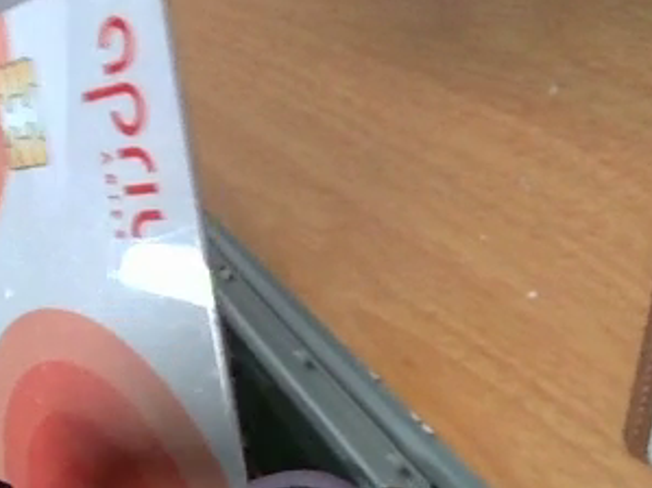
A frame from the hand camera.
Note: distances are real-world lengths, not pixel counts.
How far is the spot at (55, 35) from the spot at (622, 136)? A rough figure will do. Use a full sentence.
Between the spot at (55, 35) and the spot at (622, 136), the distance is 192 millimetres.
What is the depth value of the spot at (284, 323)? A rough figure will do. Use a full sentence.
The range from the camera to the spot at (284, 323) is 416 millimetres.
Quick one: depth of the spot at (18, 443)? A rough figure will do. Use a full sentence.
From where the picture was taken, the spot at (18, 443) is about 103 millimetres away.
